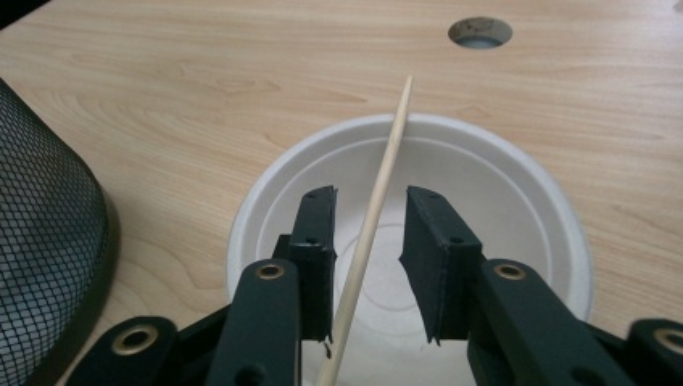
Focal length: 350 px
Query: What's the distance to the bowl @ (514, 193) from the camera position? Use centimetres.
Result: 15.0 centimetres
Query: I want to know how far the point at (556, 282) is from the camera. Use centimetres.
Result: 12.4 centimetres
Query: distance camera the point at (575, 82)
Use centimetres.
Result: 23.8 centimetres
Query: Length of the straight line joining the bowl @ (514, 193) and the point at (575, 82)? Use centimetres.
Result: 14.4 centimetres
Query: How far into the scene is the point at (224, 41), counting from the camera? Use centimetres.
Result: 34.4 centimetres
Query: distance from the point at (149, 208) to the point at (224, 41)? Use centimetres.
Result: 19.9 centimetres
